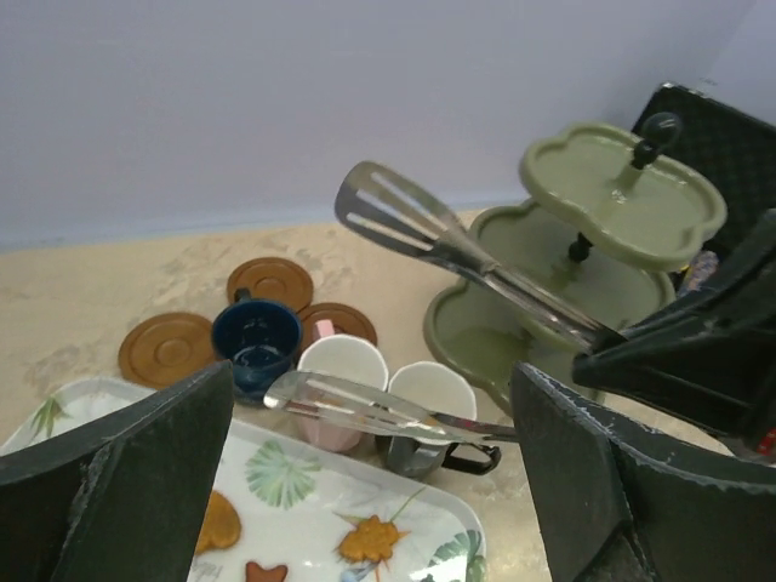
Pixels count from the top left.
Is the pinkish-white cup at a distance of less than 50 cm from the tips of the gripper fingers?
Yes.
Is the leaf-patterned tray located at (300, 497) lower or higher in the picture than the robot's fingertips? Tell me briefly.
The leaf-patterned tray located at (300, 497) is lower in the picture.
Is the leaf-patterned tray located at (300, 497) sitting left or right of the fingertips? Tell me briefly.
Going by the photo, left.
